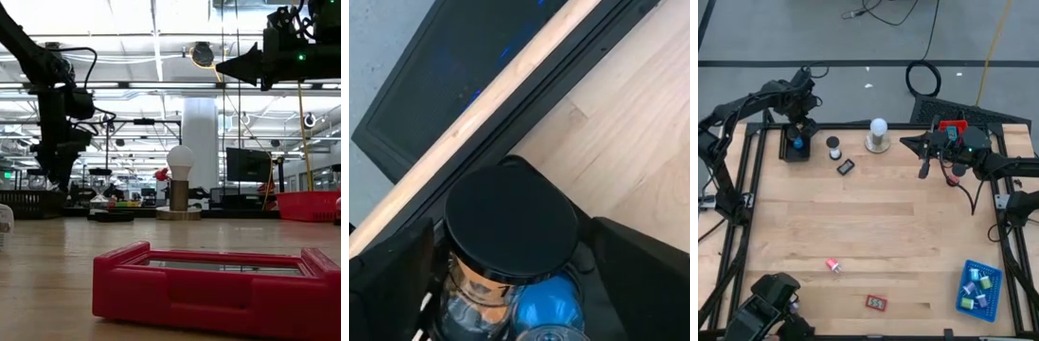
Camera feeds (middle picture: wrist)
**Question:** Please report the distance between the fingertips and the round black cap seen at <507, 223>. Use cm. Digits only.
**Answer:** 1.1

